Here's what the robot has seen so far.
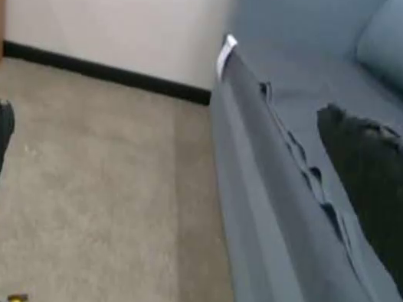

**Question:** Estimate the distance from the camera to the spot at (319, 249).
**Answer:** approx. 51.1 cm

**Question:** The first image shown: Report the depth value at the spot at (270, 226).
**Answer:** approx. 65.2 cm

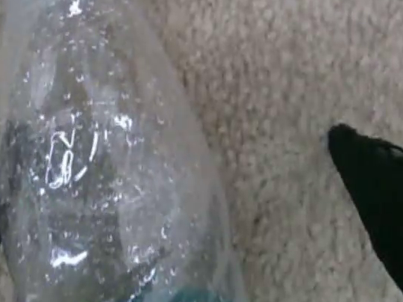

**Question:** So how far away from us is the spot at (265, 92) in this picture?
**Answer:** approx. 12.6 cm

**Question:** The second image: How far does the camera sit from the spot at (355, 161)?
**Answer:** approx. 11.7 cm

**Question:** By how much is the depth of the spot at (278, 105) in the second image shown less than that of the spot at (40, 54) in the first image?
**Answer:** 125.1 cm

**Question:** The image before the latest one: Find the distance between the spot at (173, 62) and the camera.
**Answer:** approx. 144.7 cm

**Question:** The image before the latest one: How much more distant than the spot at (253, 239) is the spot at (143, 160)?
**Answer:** approx. 40.3 cm

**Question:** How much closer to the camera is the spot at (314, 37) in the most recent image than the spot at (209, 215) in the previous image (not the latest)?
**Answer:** 88.9 cm

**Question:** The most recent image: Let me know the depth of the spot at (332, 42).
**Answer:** approx. 12.8 cm

